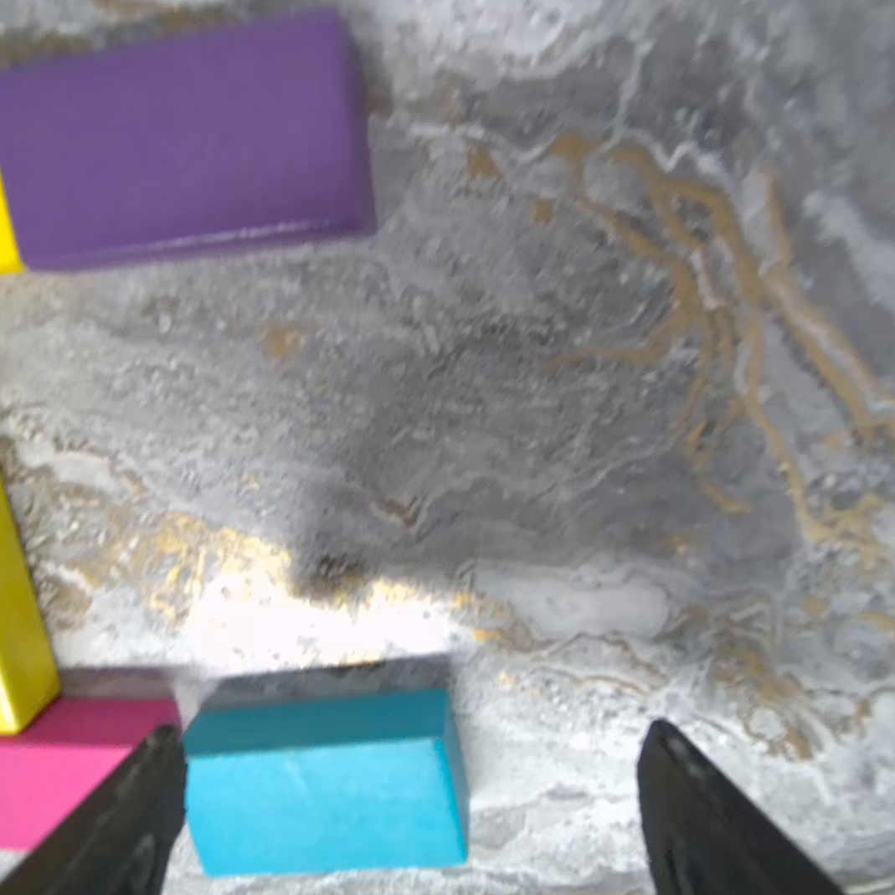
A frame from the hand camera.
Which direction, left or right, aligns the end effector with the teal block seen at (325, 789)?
left

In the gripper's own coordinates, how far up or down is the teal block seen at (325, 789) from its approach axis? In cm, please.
down by 2.2 cm

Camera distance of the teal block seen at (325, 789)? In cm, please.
11.3 cm

